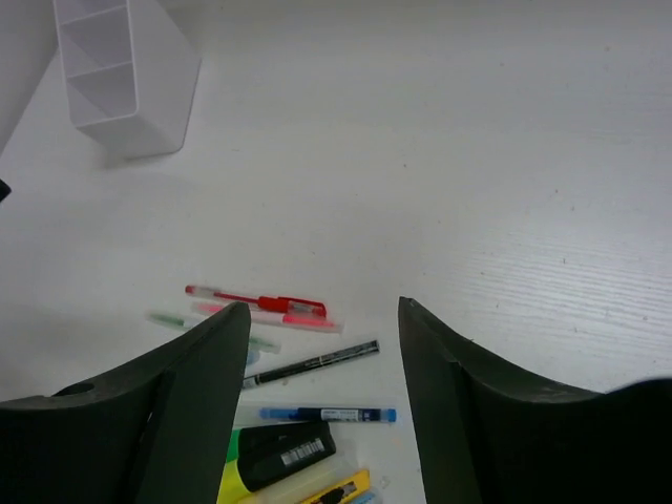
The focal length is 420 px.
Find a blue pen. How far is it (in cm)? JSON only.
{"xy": [269, 414], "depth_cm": 33.6}
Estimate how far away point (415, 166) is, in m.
0.378
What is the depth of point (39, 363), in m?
0.435
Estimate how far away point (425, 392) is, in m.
0.103
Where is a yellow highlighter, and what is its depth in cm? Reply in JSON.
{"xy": [358, 483], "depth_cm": 29.7}
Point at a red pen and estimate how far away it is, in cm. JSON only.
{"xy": [284, 305], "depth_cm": 37.0}
